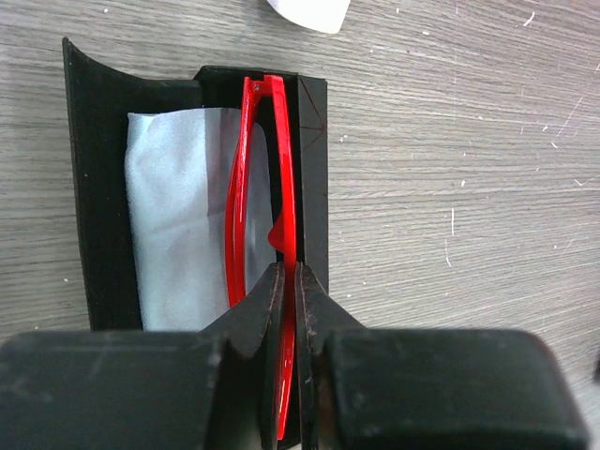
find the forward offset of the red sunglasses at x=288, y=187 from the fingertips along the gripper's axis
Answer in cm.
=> 0.8 cm
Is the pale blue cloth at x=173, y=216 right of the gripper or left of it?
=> left
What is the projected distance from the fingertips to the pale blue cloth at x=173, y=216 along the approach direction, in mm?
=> 10 mm
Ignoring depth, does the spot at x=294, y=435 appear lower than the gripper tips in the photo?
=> yes
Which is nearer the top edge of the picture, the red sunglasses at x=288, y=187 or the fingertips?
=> the red sunglasses at x=288, y=187
